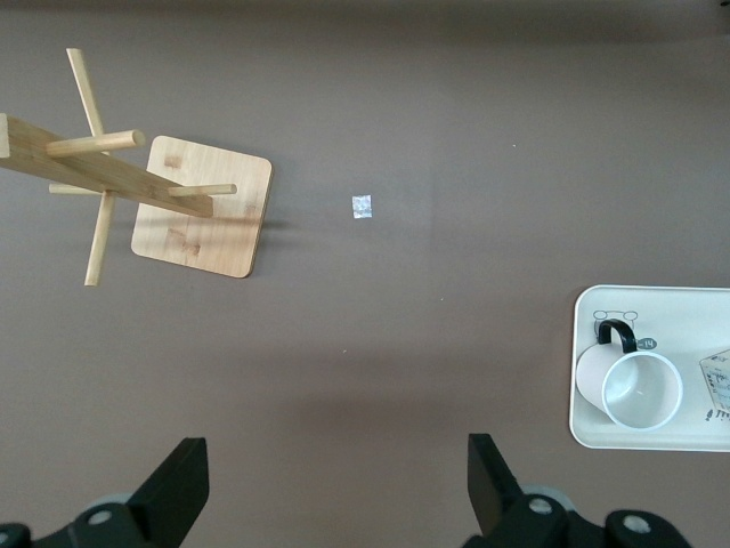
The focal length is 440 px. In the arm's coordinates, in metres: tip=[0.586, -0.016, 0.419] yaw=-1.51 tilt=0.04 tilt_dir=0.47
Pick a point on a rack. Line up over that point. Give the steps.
Rack: at (114, 171)
Spot straight below the gripper: (366, 309)
Error right in the picture ~ -0.189 m
Error up in the picture ~ 0.142 m
Picture right, in the arm's axes = (cos(yaw), sin(yaw)) = (cos(-1.51), sin(-1.51)) = (0.061, -0.998)
Picture up, in the arm's axes = (-sin(yaw), cos(yaw)) = (0.998, 0.061)
Move = error right * picture right + error up * picture up = -0.189 * (0.061, -0.998) + 0.142 * (0.998, 0.061) = (0.130, 0.197) m
New position = tip + move = (0.586, -0.016) + (0.130, 0.197) = (0.716, 0.181) m
Distance to move = sqrt(0.130**2 + 0.197**2) = 0.236 m
Lined up before the move (within 0.02 m)? 0.236 >= 0.02, so no
